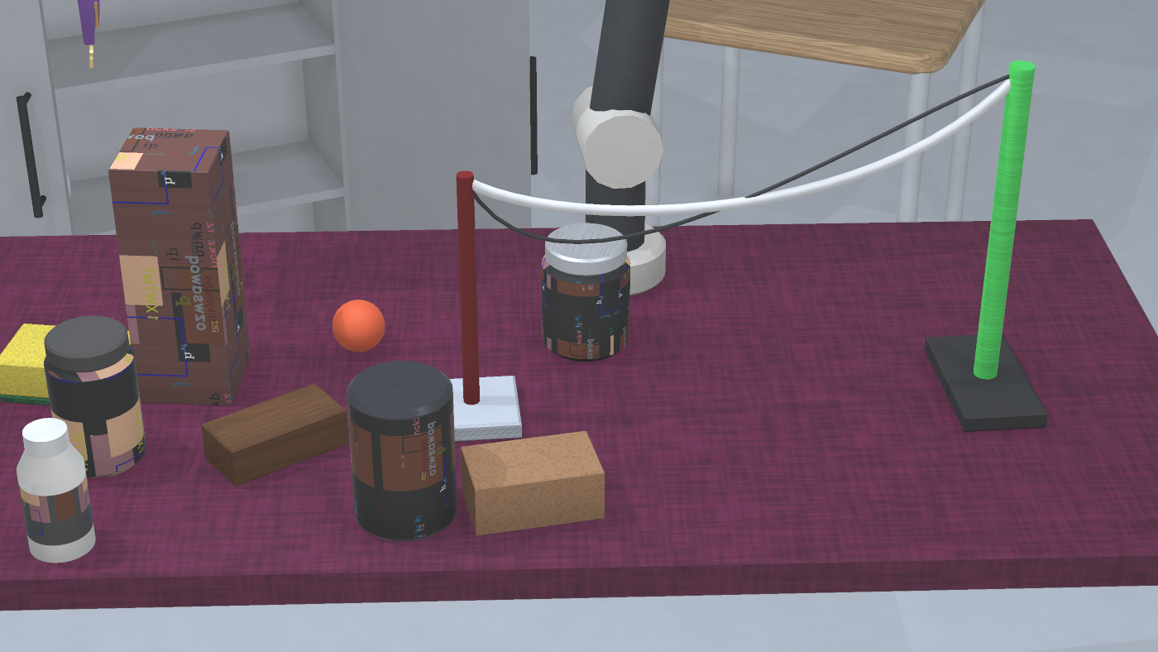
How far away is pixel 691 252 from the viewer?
1.806 meters

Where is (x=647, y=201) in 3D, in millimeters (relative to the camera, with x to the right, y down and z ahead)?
(100, -182, 2953)

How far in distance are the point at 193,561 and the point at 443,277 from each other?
1.434 ft

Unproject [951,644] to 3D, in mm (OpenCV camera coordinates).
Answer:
(433, 370, 2347)

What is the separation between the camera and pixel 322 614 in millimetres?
2393

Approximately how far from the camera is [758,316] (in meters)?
1.708

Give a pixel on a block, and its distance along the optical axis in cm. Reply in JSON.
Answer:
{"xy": [275, 434], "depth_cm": 149.2}

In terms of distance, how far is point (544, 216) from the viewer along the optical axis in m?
3.283

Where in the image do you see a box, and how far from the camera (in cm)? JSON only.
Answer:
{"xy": [532, 482], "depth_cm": 142.5}

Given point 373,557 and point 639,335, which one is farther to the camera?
point 639,335

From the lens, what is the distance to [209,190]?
4.886 feet

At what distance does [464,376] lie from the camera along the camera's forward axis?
154.9cm

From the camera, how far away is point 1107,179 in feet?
11.159

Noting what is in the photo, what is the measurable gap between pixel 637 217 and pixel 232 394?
37.9 cm

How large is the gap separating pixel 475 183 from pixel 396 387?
0.169m

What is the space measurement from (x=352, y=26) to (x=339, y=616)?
2.664ft

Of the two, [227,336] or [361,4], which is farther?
[361,4]

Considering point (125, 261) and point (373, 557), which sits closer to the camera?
point (373, 557)

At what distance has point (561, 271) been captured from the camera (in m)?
1.609
